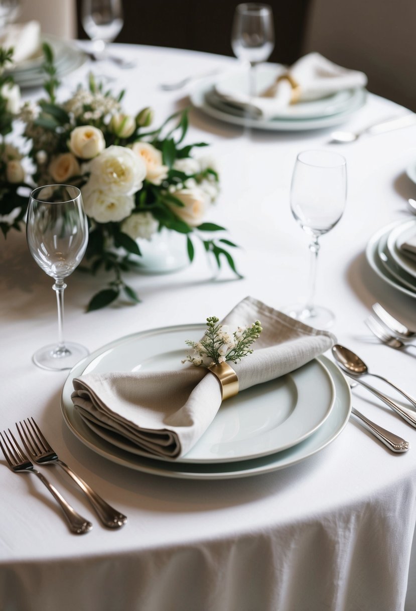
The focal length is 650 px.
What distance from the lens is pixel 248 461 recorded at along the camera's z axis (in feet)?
2.32

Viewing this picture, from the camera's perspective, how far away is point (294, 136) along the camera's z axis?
171cm

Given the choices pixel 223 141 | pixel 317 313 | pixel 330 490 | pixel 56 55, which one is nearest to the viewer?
pixel 330 490

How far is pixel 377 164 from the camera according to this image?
1.56m

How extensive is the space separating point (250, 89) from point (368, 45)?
2.12ft

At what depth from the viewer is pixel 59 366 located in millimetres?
910

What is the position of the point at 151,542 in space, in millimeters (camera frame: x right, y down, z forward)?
(-55, 230, 628)

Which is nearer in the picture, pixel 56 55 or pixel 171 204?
pixel 171 204

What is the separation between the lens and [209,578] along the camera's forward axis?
2.14ft

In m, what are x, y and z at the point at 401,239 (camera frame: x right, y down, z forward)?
(0.35, -0.12, 1.17)

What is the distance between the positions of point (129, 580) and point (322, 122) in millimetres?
1346

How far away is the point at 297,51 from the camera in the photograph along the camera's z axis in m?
3.99

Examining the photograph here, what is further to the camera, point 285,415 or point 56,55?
point 56,55

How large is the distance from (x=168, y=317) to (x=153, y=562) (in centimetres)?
47

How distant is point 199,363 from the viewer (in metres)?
0.78

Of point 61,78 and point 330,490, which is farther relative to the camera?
point 61,78

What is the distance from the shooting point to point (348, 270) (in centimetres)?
118

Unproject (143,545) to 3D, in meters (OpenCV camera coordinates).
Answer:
(-0.06, 0.23, 0.62)

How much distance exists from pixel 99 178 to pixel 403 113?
111cm

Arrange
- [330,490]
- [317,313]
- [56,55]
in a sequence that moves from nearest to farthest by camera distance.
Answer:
[330,490], [317,313], [56,55]

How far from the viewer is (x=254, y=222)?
1346 mm

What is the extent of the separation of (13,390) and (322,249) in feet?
2.17

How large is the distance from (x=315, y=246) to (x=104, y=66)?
53.3 inches
